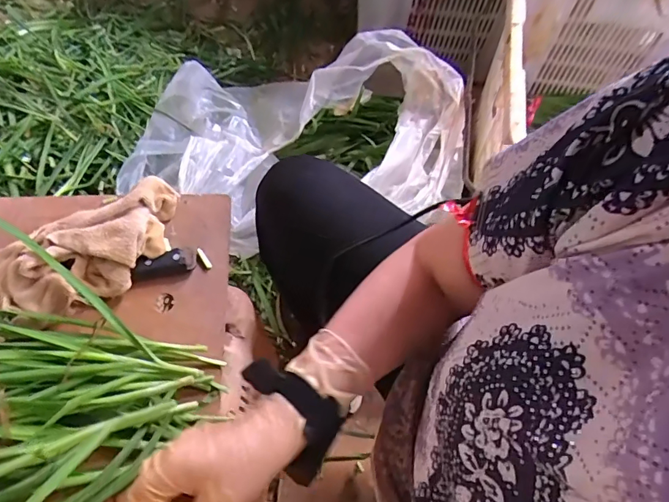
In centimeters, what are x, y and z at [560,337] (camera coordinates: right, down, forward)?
(10.8, 4.1, 23.8)

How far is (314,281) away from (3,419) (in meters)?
0.34

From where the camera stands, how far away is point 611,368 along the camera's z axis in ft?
0.72

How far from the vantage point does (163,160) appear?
0.92 metres

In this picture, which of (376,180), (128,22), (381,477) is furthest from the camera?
(128,22)

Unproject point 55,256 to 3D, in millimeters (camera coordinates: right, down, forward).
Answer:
(-300, 6, 487)

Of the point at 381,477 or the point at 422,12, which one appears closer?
the point at 381,477

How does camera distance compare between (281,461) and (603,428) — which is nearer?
(603,428)

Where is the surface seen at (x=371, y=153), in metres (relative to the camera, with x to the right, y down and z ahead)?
(0.068, -0.185, 0.908)

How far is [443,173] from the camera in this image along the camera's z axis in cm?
79.0

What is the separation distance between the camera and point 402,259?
0.42 m

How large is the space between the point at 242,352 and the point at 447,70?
25.30 inches

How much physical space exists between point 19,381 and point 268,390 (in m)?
0.26

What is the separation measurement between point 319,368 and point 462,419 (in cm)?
12.3

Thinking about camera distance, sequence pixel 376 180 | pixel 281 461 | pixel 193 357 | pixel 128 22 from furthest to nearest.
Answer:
pixel 128 22 → pixel 376 180 → pixel 193 357 → pixel 281 461

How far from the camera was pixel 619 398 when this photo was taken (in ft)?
0.70

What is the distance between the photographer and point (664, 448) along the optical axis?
18.2 centimetres

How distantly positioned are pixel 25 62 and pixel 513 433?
119.2 centimetres

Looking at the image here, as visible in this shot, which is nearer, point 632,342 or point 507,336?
point 632,342

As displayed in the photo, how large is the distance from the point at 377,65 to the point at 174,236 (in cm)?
51.1

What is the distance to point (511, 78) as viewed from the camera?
74.2 cm

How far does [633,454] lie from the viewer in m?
0.19

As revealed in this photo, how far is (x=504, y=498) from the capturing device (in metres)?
0.25
